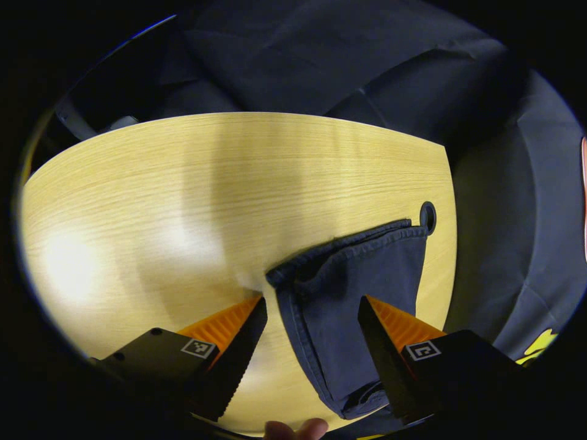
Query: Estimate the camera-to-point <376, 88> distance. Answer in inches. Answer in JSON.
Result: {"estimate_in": 15.4}
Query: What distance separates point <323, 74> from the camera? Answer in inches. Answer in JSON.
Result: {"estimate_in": 15.4}
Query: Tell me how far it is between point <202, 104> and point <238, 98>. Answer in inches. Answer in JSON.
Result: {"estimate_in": 9.2}
